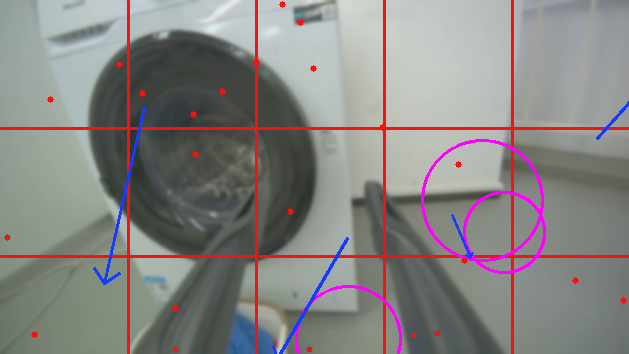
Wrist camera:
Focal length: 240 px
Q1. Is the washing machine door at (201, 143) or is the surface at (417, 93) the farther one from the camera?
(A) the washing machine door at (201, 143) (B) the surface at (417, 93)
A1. B

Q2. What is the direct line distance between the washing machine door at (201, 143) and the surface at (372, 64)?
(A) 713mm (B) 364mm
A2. A

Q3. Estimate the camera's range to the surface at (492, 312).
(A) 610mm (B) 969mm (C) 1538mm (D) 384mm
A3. A

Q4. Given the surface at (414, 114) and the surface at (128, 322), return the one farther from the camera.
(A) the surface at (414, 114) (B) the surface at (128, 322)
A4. A

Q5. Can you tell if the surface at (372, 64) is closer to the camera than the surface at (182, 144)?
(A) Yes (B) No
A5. B

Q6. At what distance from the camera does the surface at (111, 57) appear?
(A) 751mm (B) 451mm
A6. B

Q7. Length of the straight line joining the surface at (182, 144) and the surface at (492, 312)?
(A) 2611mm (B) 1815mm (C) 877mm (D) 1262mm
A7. C

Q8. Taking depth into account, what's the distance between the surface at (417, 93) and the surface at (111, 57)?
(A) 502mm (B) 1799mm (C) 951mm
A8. C

